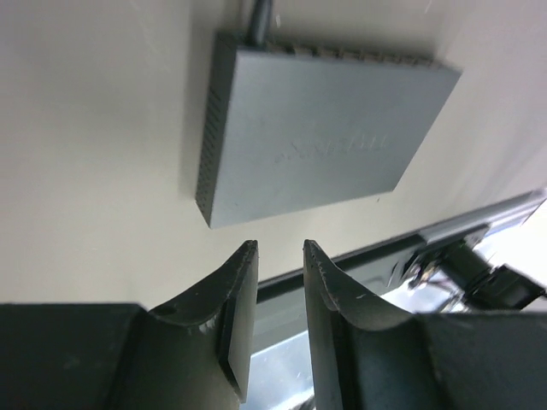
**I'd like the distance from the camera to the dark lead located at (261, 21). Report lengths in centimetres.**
13.6 centimetres

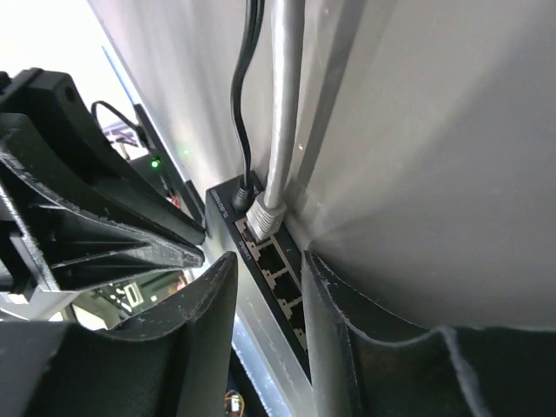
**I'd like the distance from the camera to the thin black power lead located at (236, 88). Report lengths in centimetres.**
9.3 centimetres

